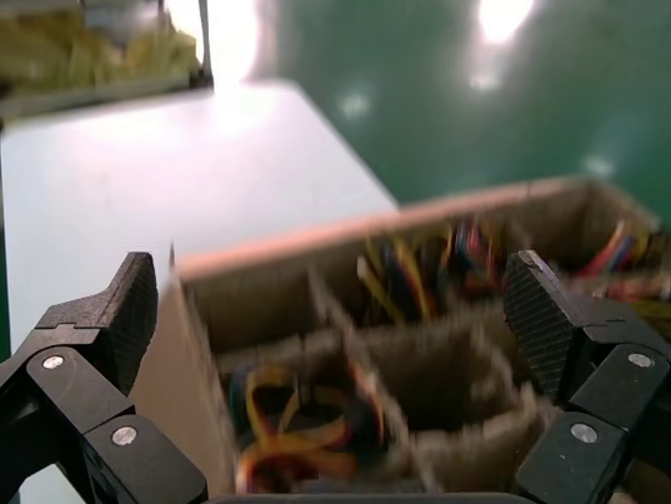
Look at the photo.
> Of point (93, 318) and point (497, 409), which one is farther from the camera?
point (497, 409)
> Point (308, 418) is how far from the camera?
35.7 cm
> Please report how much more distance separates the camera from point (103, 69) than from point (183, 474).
96.1 cm
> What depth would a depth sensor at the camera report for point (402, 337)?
39.0 cm
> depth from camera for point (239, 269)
39.8 cm
